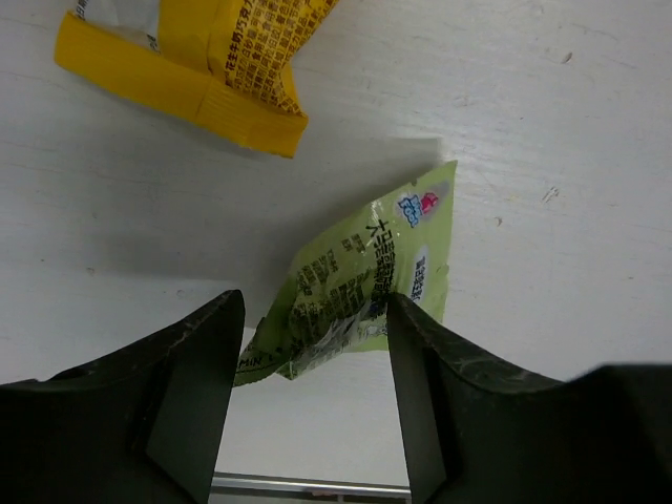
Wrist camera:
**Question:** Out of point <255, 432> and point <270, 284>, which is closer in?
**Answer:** point <270, 284>

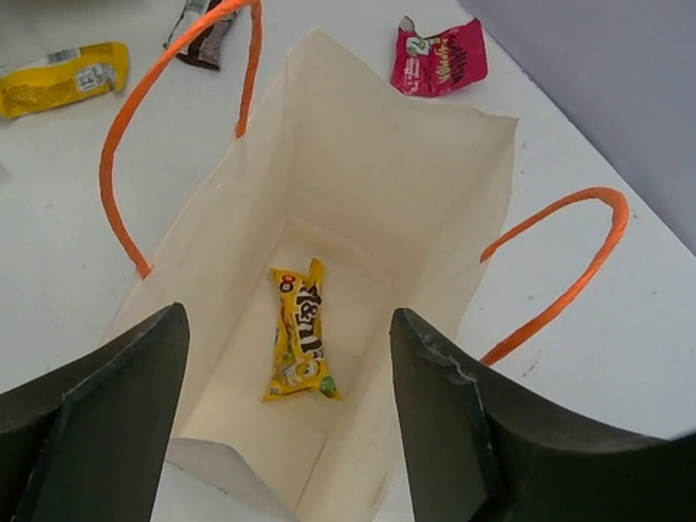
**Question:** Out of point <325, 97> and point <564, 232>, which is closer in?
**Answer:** point <325, 97>

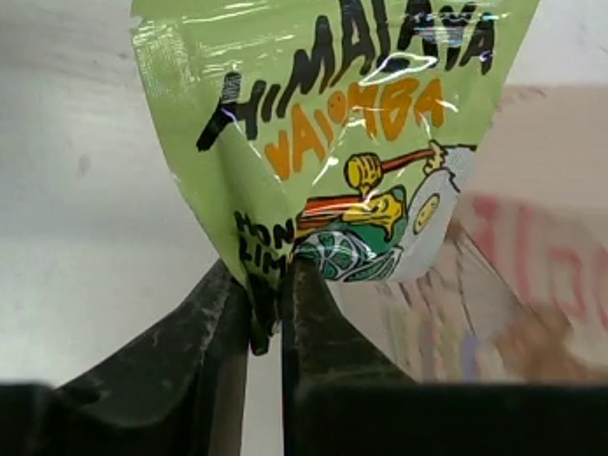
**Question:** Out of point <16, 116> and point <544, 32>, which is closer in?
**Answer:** point <16, 116>

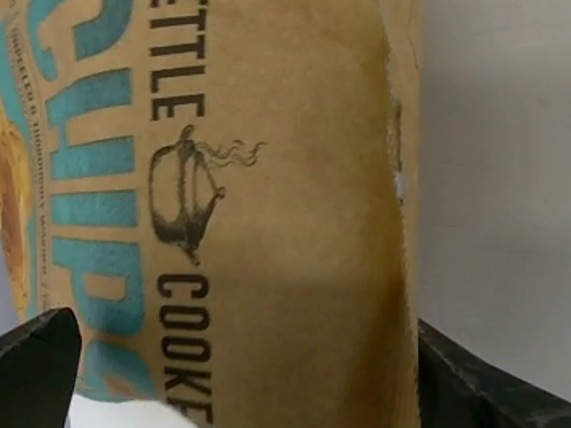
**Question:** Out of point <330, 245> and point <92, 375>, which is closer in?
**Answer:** point <330, 245>

